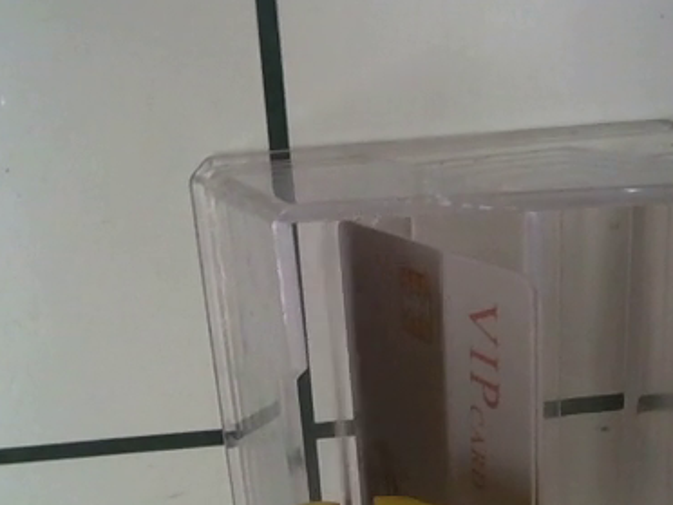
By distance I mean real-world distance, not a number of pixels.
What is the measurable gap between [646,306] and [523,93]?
0.05 m

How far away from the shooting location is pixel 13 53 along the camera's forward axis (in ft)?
0.43

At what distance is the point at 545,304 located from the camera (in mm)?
147

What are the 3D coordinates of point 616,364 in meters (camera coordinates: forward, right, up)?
(0.151, 0.060, -0.024)

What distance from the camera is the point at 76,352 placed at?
0.480 ft

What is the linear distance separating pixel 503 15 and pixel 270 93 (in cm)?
4.6

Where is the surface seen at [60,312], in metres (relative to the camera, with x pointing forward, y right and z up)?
(0.144, -0.056, -0.012)

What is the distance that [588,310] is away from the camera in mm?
148

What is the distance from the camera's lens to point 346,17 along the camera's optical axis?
133mm

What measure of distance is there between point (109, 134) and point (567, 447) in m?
0.12

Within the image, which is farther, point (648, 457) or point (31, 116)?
point (648, 457)

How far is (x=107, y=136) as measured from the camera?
136mm

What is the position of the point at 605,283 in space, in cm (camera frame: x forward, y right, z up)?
(14.6, 5.5, -0.6)

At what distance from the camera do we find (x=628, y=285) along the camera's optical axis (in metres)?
0.15

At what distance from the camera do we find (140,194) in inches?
5.48

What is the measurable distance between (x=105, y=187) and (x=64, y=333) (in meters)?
0.03

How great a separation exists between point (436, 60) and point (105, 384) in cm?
9.3

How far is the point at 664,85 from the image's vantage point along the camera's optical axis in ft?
0.46

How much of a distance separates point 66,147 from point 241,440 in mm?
70

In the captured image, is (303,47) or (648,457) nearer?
(303,47)
